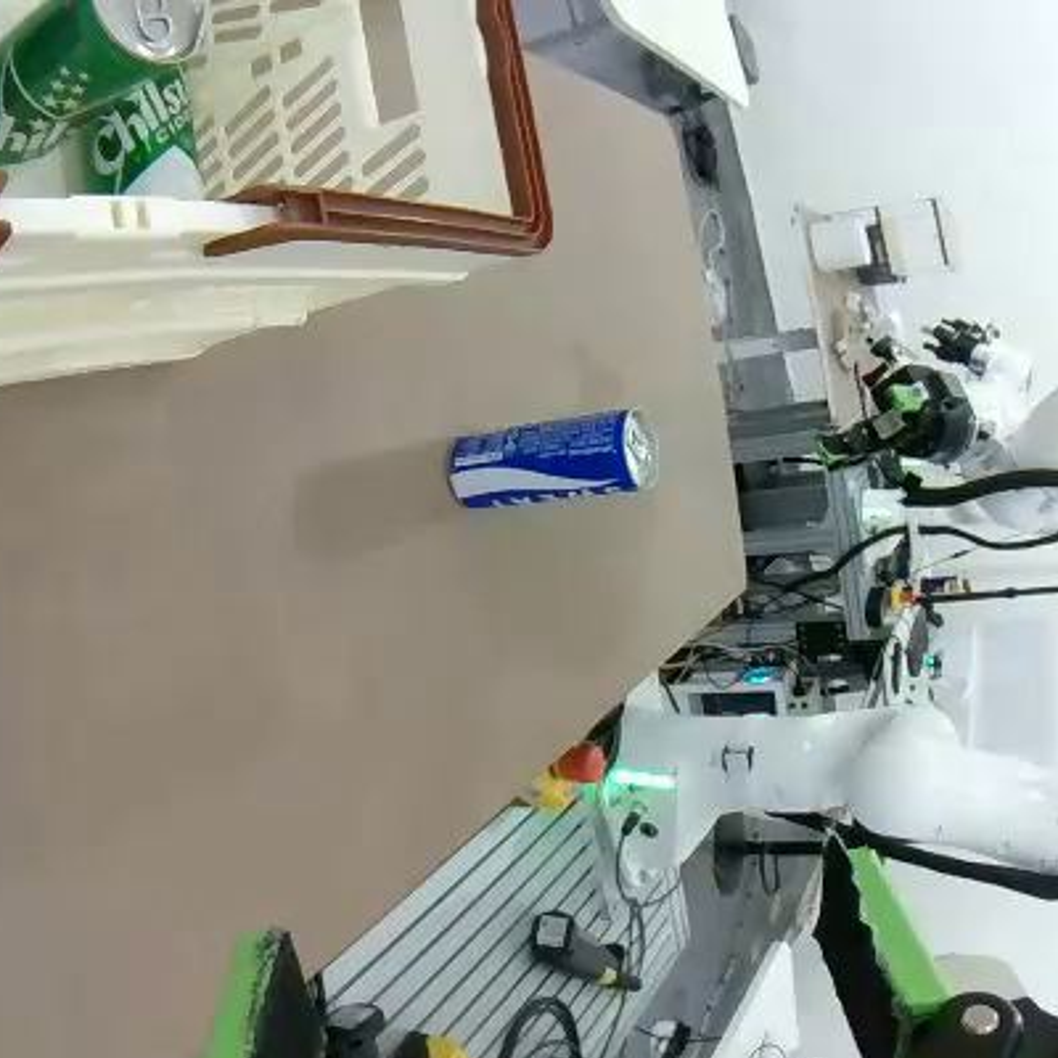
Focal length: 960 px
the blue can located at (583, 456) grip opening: 4.9 cm
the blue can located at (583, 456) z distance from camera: 58.5 cm
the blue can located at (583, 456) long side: 13.7 cm
